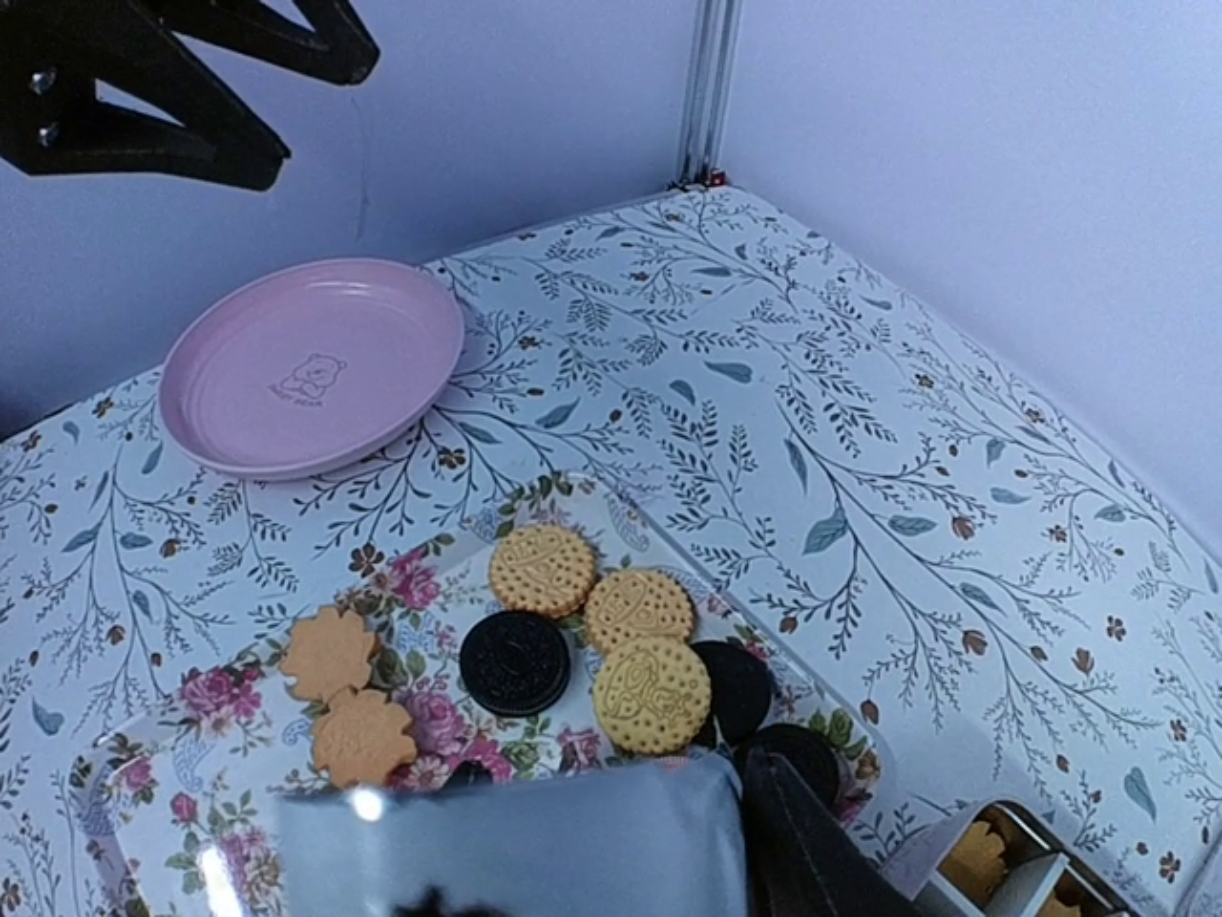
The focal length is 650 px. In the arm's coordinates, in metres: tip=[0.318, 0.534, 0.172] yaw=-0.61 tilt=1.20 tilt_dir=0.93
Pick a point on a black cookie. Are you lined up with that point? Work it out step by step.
Black cookie: pixel (516, 663)
Going straight down, the gripper lands at: (591, 883)
Offset right in the picture ≈ -0.030 m
Offset up in the picture ≈ 0.087 m
Picture right, in the arm's axes = (cos(yaw), sin(yaw)) = (cos(-0.61), sin(-0.61)) = (0.820, -0.573)
Picture up, in the arm's axes = (-sin(yaw), cos(yaw)) = (0.573, 0.820)
Move = offset right · picture right + offset up · picture up = -0.030 · (0.820, -0.573) + 0.087 · (0.573, 0.820) = (0.025, 0.089) m
Target = tip + move = (0.318, 0.534) + (0.025, 0.089) = (0.343, 0.623) m
Length of the move = √(0.025² + 0.089²) = 0.092 m
Lined up (within 0.02 m)? 0.092 ≥ 0.02, so no
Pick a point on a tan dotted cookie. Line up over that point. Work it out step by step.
Tan dotted cookie: pixel (652, 686)
Going straight down, the gripper lands at: (591, 883)
Offset right in the picture ≈ 0.023 m
Offset up in the picture ≈ 0.076 m
Picture right, in the arm's axes = (cos(yaw), sin(yaw)) = (cos(-0.61), sin(-0.61)) = (0.820, -0.573)
Picture up, in the arm's axes = (-sin(yaw), cos(yaw)) = (0.573, 0.820)
Move = offset right · picture right + offset up · picture up = 0.023 · (0.820, -0.573) + 0.076 · (0.573, 0.820) = (0.062, 0.049) m
Target = tip + move = (0.318, 0.534) + (0.062, 0.049) = (0.380, 0.583) m
Length of the move = √(0.062² + 0.049²) = 0.079 m
Lined up before moving (within 0.02 m)? 0.079 ≥ 0.02, so no
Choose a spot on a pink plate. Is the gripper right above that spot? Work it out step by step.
Pink plate: pixel (325, 358)
Going straight down, the gripper lands at: (591, 883)
Offset right in the picture ≈ -0.172 m
Offset up in the picture ≈ 0.287 m
Picture right, in the arm's axes = (cos(yaw), sin(yaw)) = (cos(-0.61), sin(-0.61)) = (0.820, -0.573)
Picture up, in the arm's axes = (-sin(yaw), cos(yaw)) = (0.573, 0.820)
Move = offset right · picture right + offset up · picture up = -0.172 · (0.820, -0.573) + 0.287 · (0.573, 0.820) = (0.023, 0.334) m
Target = tip + move = (0.318, 0.534) + (0.023, 0.334) = (0.341, 0.868) m
Length of the move = √(0.023² + 0.334²) = 0.335 m
Lined up (within 0.02 m)? 0.335 ≥ 0.02, so no
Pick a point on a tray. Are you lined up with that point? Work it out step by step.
Tray: pixel (172, 793)
Going straight down, the gripper lands at: (591, 883)
Offset right in the picture ≈ -0.178 m
Offset up in the picture ≈ 0.014 m
Picture right, in the arm's axes = (cos(yaw), sin(yaw)) = (cos(-0.61), sin(-0.61)) = (0.820, -0.573)
Picture up, in the arm's axes = (-sin(yaw), cos(yaw)) = (0.573, 0.820)
Move = offset right · picture right + offset up · picture up = -0.178 · (0.820, -0.573) + 0.014 · (0.573, 0.820) = (-0.138, 0.113) m
Target = tip + move = (0.318, 0.534) + (-0.138, 0.113) = (0.180, 0.647) m
Length of the move = √((-0.138)² + 0.113²) = 0.178 m
Lined up (within 0.02 m)? 0.178 ≥ 0.02, so no
